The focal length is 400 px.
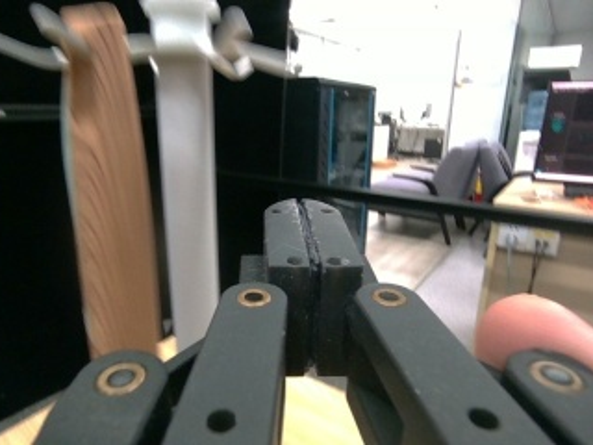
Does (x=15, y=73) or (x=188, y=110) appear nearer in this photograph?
(x=188, y=110)

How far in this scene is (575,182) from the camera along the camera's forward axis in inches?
58.45

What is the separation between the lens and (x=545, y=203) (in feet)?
4.275

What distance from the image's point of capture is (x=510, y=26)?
12.973ft

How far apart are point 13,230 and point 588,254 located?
1656mm

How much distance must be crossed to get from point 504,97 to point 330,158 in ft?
10.601

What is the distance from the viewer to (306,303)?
8.1 cm

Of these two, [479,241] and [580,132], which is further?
[479,241]

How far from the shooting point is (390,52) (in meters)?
4.630

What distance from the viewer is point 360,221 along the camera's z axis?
2052mm

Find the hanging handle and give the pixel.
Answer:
[106, 186]

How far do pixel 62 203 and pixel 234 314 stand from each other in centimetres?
124.3

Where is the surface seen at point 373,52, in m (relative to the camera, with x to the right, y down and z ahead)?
(0.888, -1.972, 4.720)

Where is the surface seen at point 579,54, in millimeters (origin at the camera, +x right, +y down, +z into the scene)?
(2554, -1521, 3763)

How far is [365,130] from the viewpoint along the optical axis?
197.3 centimetres

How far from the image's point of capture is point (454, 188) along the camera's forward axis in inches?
116.64

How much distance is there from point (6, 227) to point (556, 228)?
4.471ft

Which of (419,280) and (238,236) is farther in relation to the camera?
(419,280)
